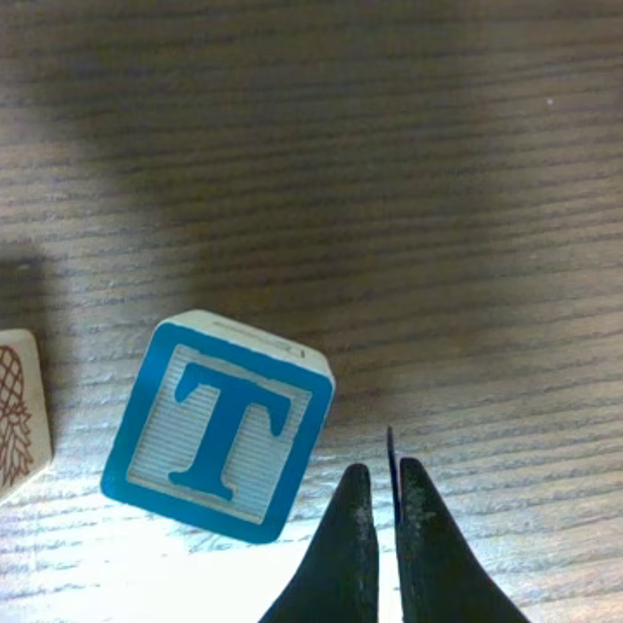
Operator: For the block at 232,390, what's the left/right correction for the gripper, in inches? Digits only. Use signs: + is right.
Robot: -0.9
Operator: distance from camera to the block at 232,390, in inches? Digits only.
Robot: 3.5
